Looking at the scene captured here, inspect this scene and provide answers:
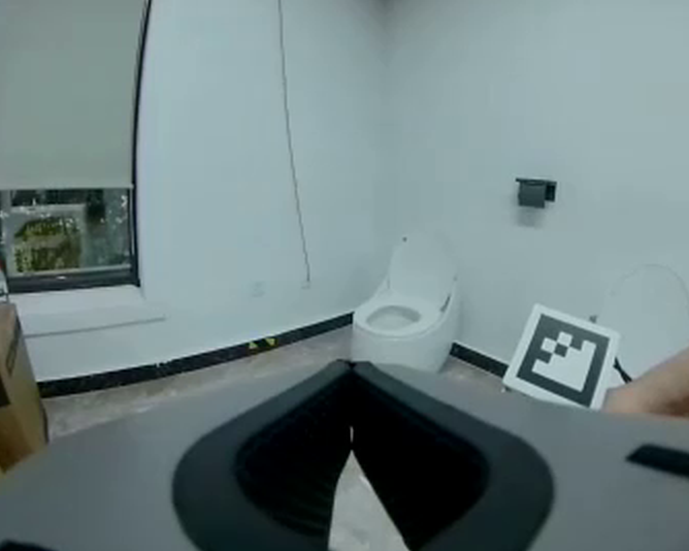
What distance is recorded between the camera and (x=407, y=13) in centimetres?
161.5

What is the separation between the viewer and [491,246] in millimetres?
1624

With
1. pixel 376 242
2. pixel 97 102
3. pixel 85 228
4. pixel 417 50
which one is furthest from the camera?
pixel 376 242

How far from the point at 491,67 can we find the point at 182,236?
6.068 ft

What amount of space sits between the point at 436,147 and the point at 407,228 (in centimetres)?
55.8

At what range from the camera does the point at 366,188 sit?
204.7cm

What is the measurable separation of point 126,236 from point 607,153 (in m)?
2.407

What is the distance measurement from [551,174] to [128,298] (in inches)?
84.58

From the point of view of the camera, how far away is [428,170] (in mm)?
1812

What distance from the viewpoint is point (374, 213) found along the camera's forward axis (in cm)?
215.9

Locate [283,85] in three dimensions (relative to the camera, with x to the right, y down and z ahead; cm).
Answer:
(-33.9, -103.0, 148.1)

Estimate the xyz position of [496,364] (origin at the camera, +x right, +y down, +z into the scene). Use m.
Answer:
(0.874, 0.539, 1.737)

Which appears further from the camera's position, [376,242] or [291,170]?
[376,242]

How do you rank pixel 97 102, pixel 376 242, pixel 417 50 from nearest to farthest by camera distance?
pixel 97 102 → pixel 417 50 → pixel 376 242

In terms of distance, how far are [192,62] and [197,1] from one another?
1.091 feet

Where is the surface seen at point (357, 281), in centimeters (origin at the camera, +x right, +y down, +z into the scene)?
(9.5, 4.6, 221.8)

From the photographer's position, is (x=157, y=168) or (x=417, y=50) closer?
(x=157, y=168)

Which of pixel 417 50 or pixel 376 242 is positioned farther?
pixel 376 242

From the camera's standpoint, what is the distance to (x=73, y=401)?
3.762 ft

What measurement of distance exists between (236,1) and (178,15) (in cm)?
32.6

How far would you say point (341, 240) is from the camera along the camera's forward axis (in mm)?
2030

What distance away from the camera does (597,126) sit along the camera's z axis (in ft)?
3.558

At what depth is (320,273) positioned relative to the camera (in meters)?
1.989
